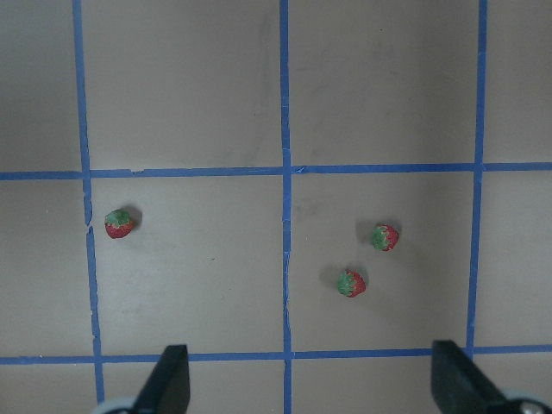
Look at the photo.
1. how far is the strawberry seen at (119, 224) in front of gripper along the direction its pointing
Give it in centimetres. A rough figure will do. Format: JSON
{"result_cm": 31}
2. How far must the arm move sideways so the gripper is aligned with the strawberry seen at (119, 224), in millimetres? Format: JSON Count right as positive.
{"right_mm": -199}
